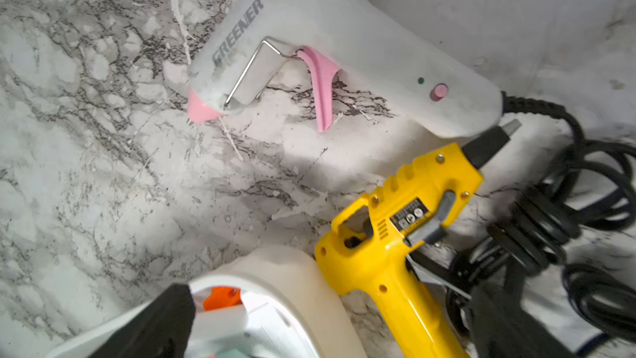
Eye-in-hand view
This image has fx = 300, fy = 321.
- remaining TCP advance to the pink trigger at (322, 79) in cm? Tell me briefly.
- Around 11.3 cm to go.
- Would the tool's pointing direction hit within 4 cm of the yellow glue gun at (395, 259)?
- no
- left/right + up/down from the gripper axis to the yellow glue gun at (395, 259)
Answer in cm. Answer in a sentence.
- The in-plane displacement from the gripper axis to the yellow glue gun at (395, 259) amounts to 3.4 cm to the right and 4.2 cm down.
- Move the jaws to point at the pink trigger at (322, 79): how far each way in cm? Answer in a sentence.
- The move is 0.7 cm to the left and 3.6 cm up.
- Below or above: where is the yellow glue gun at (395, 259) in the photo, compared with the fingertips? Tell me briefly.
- In the photo, the yellow glue gun at (395, 259) is above the fingertips.
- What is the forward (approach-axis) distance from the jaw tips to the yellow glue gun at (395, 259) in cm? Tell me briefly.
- Estimated 5.5 cm.
